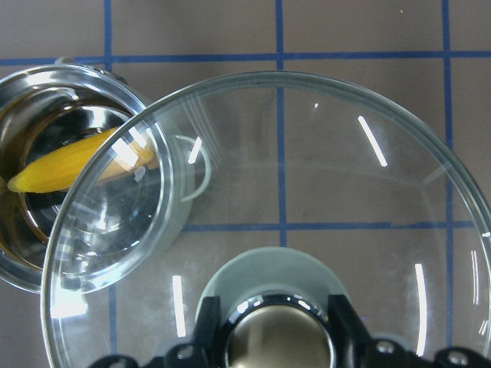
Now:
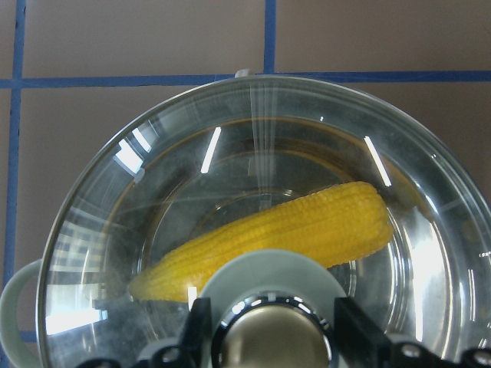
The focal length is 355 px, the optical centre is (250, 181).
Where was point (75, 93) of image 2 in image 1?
out of view
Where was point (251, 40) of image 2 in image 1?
[92, 33]
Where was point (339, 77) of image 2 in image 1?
[149, 58]
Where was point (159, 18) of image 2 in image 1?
[31, 18]
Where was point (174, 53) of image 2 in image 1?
[42, 42]
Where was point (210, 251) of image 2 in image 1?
[46, 161]
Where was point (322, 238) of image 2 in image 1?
hidden
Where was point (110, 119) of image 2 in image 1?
hidden
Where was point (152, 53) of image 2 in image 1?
[27, 42]
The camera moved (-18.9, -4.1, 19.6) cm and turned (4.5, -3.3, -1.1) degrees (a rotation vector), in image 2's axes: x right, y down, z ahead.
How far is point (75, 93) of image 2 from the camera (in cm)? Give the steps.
Same point in image 1: out of view, so can't triangulate
Depth ≈ 33.5 cm
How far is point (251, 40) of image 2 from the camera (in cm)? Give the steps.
Same point in image 1: (92, 33)
Lens distortion: small
With the camera's turn undone = (92, 33) rotated by (-4.5, 3.3, 1.1) degrees = (122, 65)
Parallax in x = 122 - 251 = -129 px
Pixels from centre = 122 - 250 = -128 px
Depth = (focal length · move right - pixels from centre · move ahead) / parallax = (355 · (-18.9) - (-128) · 19.6) / (-129) = (-6709.5 - (-2508.8)) / (-129) = -4200.7 / (-129) = 32.6 cm
